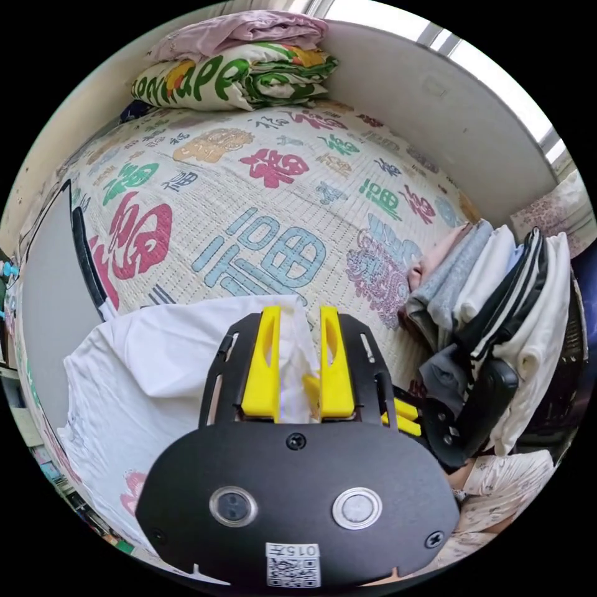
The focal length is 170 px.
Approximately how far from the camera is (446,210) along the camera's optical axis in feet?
1.633

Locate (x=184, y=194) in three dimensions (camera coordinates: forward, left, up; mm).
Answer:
(285, 255, 243)

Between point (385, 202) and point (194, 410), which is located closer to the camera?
point (194, 410)

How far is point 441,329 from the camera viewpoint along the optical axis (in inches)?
8.61

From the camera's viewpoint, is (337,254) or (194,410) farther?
(337,254)

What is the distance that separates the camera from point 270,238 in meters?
0.292

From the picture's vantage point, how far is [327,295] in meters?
0.282

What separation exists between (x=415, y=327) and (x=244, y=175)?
48.7 centimetres

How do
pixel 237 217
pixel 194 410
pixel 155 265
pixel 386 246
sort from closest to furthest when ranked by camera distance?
pixel 194 410 < pixel 155 265 < pixel 237 217 < pixel 386 246

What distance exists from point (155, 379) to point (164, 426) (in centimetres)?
7.1

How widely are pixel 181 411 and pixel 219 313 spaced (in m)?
0.155

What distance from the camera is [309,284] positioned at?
28.2 cm

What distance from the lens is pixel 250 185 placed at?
1.048ft

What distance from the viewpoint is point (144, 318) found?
212 mm

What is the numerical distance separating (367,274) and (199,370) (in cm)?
32.1

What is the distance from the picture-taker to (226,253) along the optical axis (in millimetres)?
268

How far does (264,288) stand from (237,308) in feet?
0.165

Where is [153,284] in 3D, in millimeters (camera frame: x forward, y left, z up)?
(229, 246, 35)

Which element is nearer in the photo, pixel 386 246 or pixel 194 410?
pixel 194 410

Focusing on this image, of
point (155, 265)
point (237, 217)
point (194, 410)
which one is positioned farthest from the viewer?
point (237, 217)

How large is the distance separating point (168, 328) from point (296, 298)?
20.6 centimetres

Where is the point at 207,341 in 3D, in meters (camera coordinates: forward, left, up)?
(0.227, 0.134, -0.051)

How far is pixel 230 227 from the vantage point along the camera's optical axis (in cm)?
28.1
